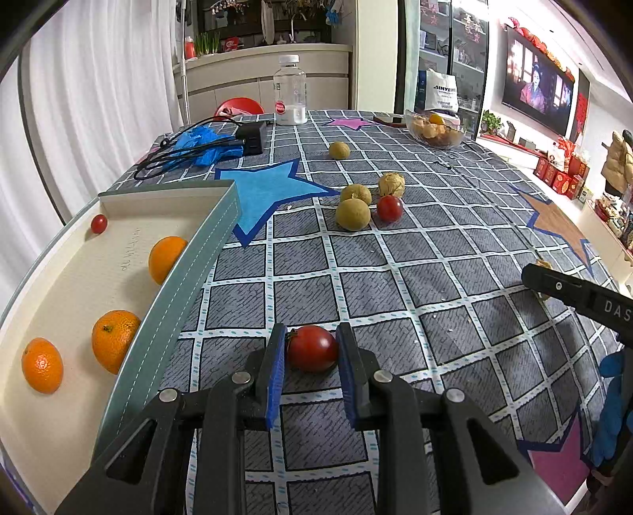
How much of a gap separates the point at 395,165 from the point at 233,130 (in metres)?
0.359

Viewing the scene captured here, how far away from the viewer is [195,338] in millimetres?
128

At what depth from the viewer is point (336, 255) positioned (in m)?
0.169

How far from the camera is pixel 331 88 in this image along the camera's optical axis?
123.9cm

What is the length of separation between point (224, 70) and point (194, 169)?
134.6 centimetres

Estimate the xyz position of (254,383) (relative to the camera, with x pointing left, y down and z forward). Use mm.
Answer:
(19, 38, 75)

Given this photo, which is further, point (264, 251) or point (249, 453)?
point (264, 251)

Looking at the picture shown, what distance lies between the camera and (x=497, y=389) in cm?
9.6

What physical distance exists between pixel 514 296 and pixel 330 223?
0.162m

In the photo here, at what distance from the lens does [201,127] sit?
0.349m

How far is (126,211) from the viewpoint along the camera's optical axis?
214mm

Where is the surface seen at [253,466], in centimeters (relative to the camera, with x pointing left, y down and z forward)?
(2.6, 8.8, 8.2)

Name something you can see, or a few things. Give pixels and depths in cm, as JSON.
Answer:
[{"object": "tray", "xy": [190, 277], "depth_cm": 13.7}, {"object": "cherry tomato", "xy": [313, 349], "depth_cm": 10.4}, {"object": "counter", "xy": [435, 258], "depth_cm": 16.8}]

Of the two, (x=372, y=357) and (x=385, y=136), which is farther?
(x=385, y=136)

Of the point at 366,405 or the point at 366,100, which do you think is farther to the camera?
the point at 366,100

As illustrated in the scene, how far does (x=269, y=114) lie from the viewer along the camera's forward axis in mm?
526

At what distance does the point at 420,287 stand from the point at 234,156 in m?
0.307

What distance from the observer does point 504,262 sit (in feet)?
0.536
